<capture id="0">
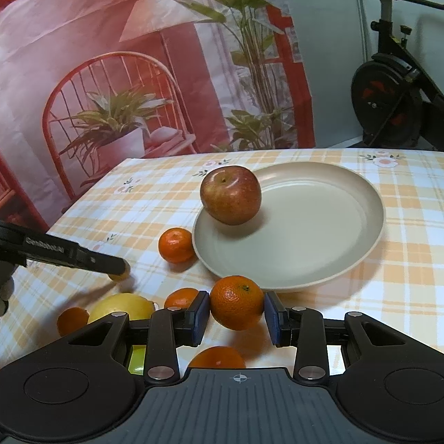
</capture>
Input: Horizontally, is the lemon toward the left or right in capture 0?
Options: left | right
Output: left
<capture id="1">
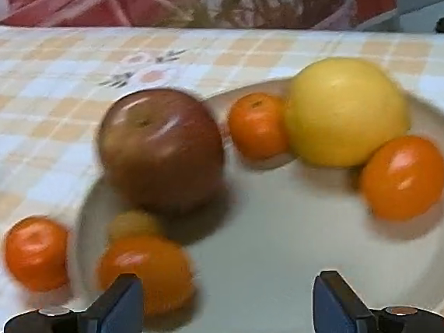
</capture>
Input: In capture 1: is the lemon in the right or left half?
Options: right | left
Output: right
